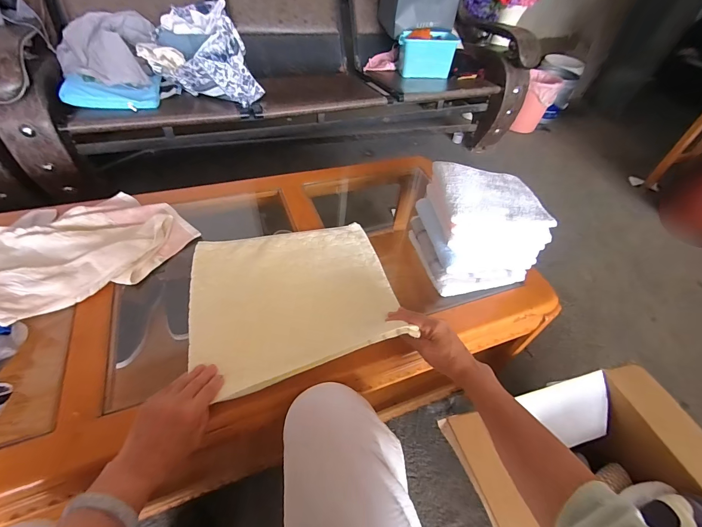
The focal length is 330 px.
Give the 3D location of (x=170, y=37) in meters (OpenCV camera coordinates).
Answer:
(-0.599, -0.748, 1.079)

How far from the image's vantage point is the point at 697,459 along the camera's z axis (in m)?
0.648

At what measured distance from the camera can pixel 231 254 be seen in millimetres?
636

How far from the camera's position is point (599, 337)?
1.003m

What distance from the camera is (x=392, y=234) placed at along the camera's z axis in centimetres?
115.3

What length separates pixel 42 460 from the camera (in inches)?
16.29

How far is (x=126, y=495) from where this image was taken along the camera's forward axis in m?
0.337

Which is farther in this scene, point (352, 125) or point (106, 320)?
point (352, 125)

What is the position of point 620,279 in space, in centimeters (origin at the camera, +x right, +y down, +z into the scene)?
(101.0, 5.9, 122.5)

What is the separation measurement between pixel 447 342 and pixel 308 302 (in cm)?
25.7

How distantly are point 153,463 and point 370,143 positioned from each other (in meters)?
1.566

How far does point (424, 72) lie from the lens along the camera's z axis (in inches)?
60.38

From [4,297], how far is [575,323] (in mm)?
1393

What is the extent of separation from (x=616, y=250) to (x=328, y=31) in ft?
5.069

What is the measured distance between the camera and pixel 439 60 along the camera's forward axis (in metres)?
1.517

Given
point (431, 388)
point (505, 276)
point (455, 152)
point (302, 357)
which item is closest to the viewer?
point (302, 357)

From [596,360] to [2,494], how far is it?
1291 mm

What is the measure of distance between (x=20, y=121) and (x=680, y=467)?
68.59 inches

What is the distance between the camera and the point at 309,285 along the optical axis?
0.621 metres

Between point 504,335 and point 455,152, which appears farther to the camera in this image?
point 455,152

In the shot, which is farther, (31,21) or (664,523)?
(31,21)

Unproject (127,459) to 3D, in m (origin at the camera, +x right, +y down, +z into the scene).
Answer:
(-0.242, 0.212, 0.352)

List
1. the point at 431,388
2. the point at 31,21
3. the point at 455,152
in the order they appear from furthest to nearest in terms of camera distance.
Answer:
1. the point at 455,152
2. the point at 31,21
3. the point at 431,388
